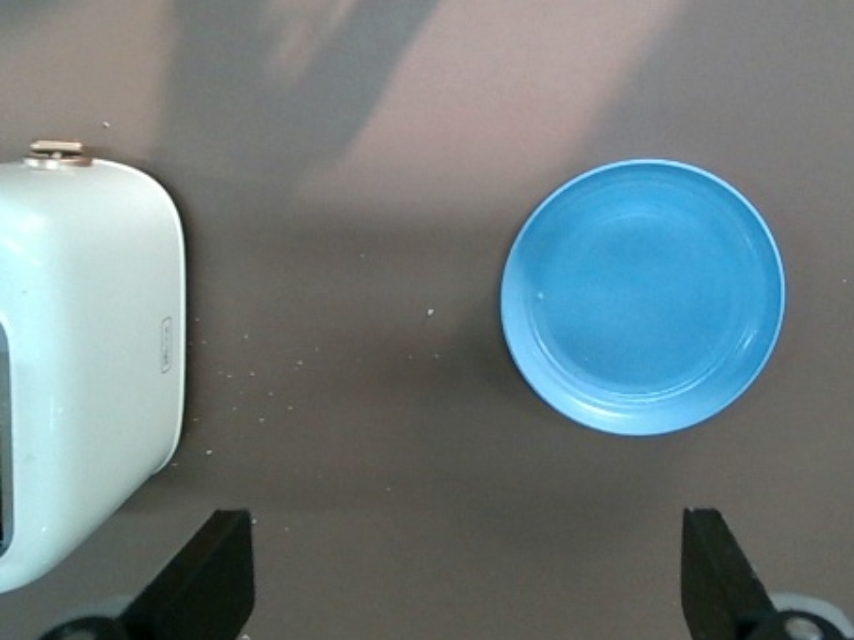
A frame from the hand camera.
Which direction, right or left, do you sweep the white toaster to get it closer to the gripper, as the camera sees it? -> Right.
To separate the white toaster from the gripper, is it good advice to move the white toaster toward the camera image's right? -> No.
